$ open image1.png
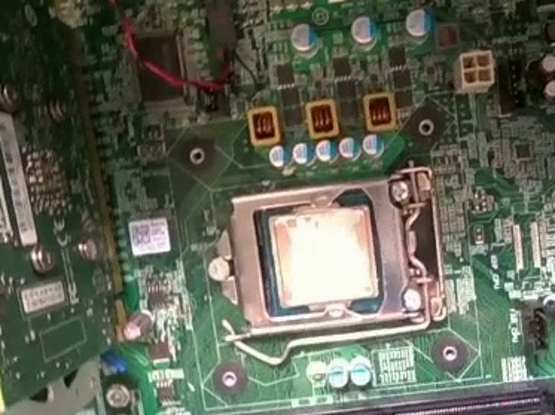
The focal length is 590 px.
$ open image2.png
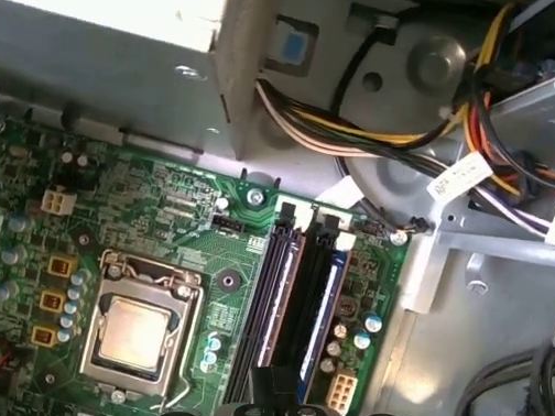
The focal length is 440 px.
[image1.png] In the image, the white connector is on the right.
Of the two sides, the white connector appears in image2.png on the left.
